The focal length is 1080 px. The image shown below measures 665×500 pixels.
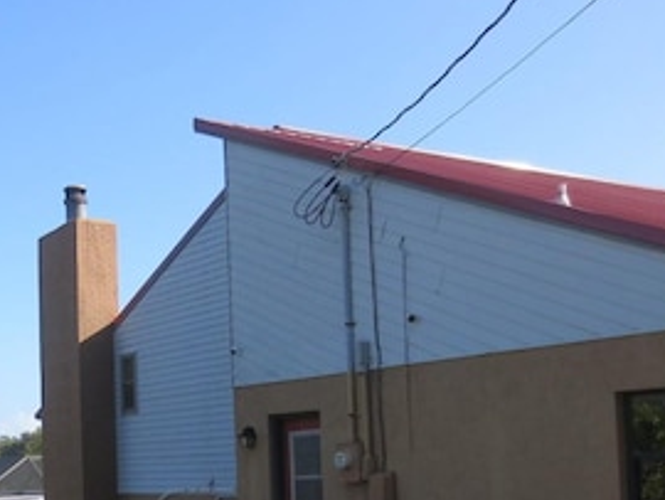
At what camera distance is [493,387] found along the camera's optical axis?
9.69 meters

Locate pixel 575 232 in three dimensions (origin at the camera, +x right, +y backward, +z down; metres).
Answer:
(1.90, -9.22, -0.11)

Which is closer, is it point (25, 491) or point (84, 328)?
point (84, 328)

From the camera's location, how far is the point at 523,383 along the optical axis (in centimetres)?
944

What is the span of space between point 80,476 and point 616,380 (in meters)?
10.9

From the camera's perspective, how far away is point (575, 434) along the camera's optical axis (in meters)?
8.96

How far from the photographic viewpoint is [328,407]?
37.8 feet

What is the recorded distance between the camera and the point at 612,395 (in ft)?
28.7

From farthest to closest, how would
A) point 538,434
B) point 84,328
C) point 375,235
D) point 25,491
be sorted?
point 25,491 → point 84,328 → point 375,235 → point 538,434

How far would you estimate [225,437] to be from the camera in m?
15.0

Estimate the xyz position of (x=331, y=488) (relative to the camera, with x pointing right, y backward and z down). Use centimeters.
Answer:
(-1, -1135, 251)

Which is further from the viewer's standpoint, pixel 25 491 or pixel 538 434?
pixel 25 491

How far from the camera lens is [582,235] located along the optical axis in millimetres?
9161

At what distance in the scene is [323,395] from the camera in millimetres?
11615

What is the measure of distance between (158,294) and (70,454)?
3.22 meters

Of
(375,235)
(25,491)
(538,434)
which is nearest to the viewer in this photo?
(538,434)

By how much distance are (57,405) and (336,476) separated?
842 centimetres

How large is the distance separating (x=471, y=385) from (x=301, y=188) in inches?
136

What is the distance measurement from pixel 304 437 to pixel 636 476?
444cm

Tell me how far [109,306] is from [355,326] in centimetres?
811

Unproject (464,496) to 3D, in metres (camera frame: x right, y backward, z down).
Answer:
(1.17, -9.81, 2.20)

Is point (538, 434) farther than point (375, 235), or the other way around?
point (375, 235)

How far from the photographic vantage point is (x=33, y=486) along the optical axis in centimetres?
2780
